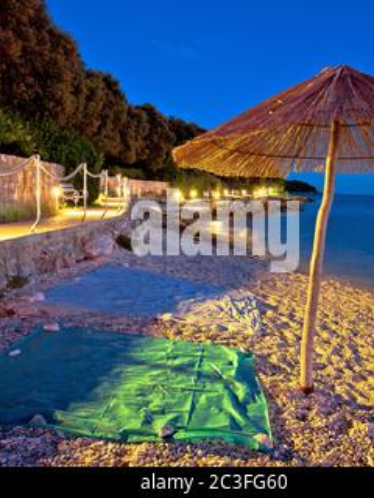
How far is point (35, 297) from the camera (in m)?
5.033
